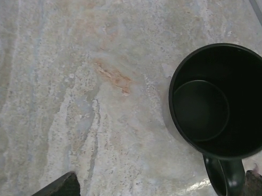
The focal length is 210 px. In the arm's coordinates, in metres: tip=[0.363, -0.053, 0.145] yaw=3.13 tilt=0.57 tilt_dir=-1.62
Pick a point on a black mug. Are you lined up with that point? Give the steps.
Black mug: at (226, 101)
Where the gripper would land: (157, 153)
Error right in the image ≈ 0.077 m
Error up in the image ≈ 0.057 m
Image right, in the arm's axes = (cos(yaw), sin(yaw)) = (cos(3.13), sin(3.13)) = (-1.000, 0.012)
Image up, in the arm's axes = (-sin(yaw), cos(yaw)) = (-0.012, -1.000)
Move = error right × image right + error up × image up = 0.077 × (-1.000, 0.012) + 0.057 × (-0.012, -1.000) = (-0.078, -0.056) m
Target = tip + move = (0.363, -0.053) + (-0.078, -0.056) = (0.285, -0.109) m
Distance to move = √((-0.078)² + (-0.056)²) = 0.096 m
Lined up (within 0.02 m)? 0.096 ≥ 0.02, so no
